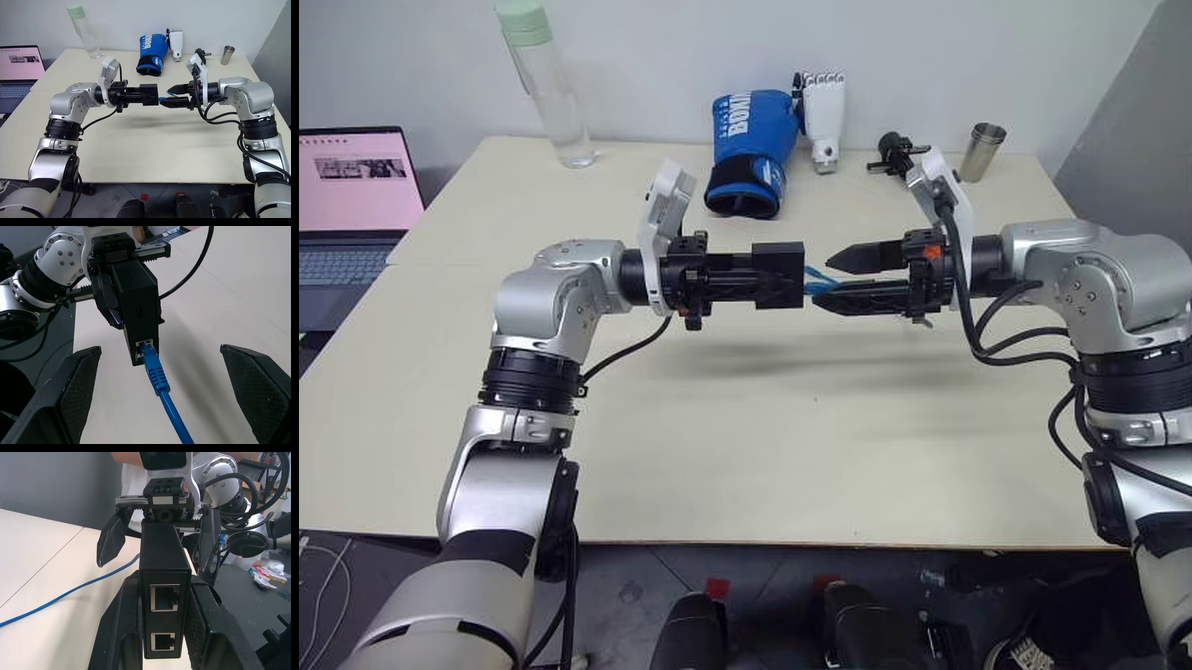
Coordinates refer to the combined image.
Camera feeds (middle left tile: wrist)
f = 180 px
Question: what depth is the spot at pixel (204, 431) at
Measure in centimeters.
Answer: roughly 22 centimeters

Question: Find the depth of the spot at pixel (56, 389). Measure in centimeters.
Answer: roughly 6 centimeters

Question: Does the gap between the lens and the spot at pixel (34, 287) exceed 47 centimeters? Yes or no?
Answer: no

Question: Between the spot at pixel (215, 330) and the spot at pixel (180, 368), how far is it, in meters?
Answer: roughly 0.10 meters

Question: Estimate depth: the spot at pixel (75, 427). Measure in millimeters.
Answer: roughly 66 millimeters

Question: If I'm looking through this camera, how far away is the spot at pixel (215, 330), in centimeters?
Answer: roughly 32 centimeters

